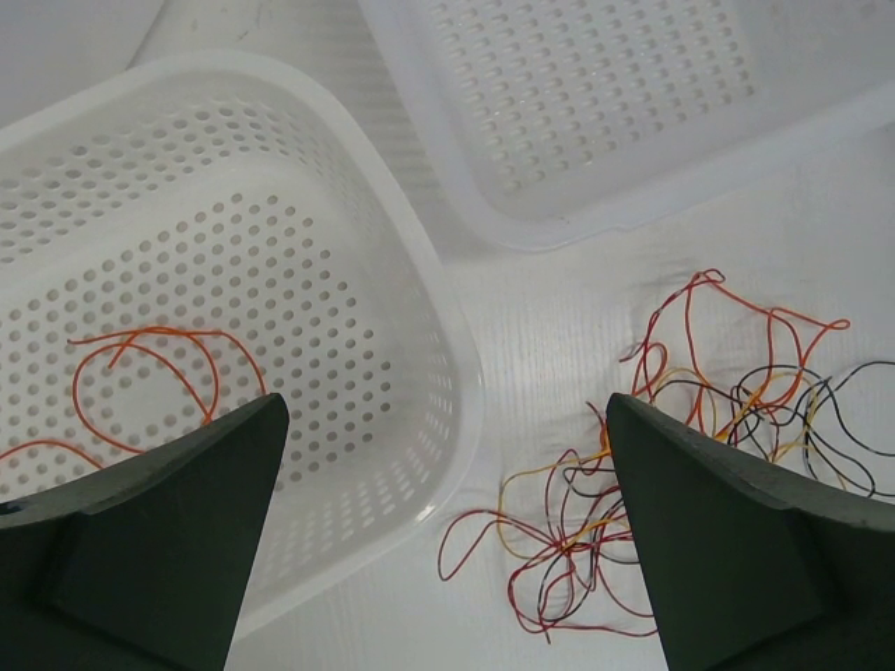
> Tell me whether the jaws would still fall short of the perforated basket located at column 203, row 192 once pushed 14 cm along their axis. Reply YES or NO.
YES.
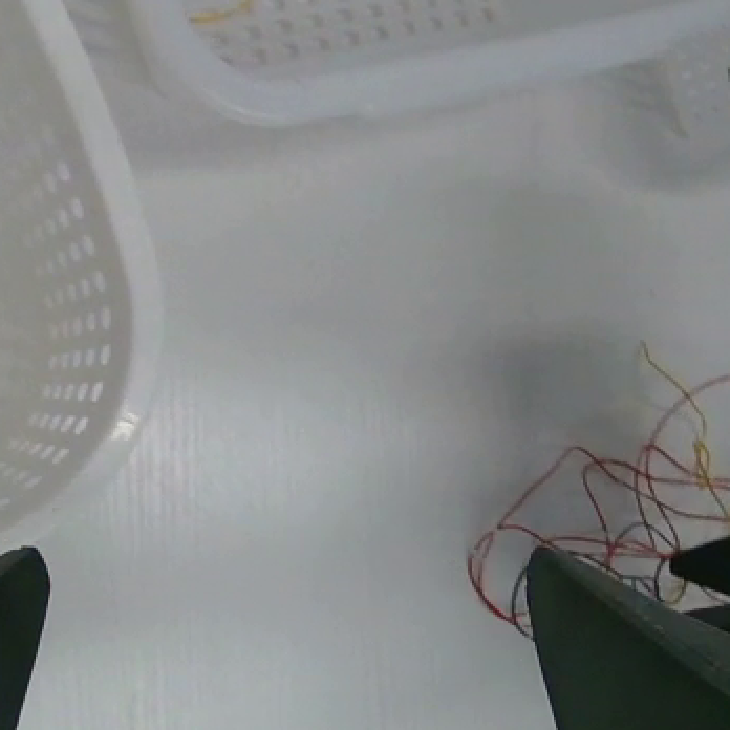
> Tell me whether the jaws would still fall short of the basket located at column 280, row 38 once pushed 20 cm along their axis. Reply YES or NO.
YES.
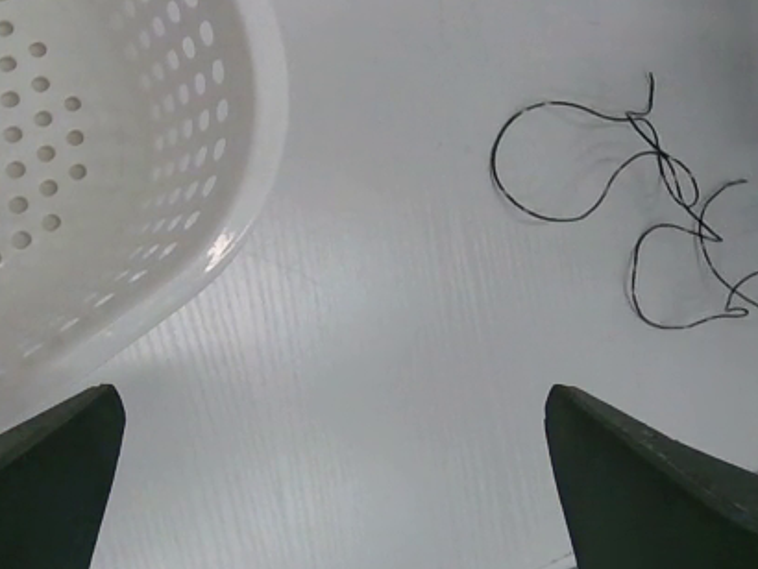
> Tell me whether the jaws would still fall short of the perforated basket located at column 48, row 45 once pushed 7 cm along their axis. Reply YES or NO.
YES.
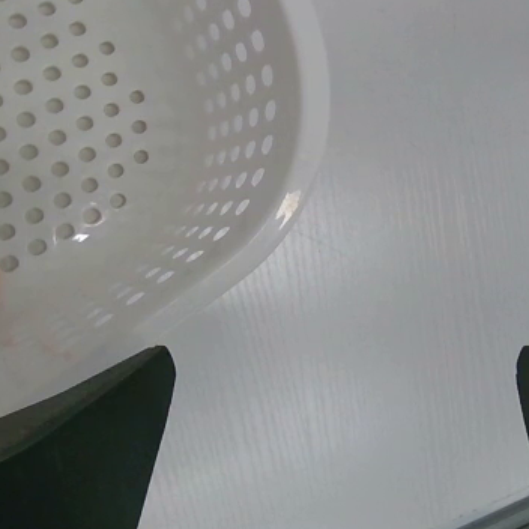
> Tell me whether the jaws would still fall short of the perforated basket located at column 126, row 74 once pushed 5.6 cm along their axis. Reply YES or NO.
YES.
